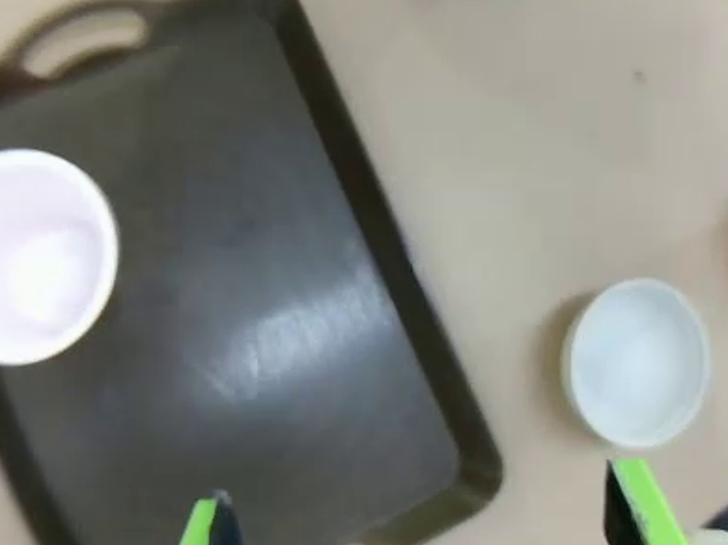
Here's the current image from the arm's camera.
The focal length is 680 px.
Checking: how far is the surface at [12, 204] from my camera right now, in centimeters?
30.8
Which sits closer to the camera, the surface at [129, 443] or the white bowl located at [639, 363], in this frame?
surface at [129, 443]
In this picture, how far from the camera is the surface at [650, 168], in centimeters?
55.3
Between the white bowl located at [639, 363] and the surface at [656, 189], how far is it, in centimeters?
15.7
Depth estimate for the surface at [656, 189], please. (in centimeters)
55.2
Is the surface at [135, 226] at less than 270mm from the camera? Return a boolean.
false
